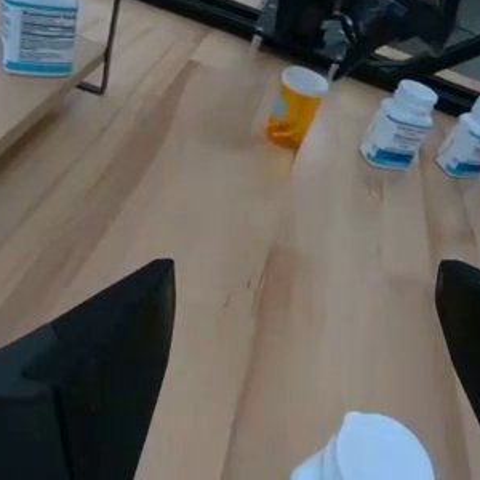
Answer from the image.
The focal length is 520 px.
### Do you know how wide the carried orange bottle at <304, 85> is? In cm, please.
3.6 cm.

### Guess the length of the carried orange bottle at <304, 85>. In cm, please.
7.4 cm.

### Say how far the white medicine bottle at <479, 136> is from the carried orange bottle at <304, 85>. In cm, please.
19.7 cm.

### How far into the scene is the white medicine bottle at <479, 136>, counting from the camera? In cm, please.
53.5 cm.

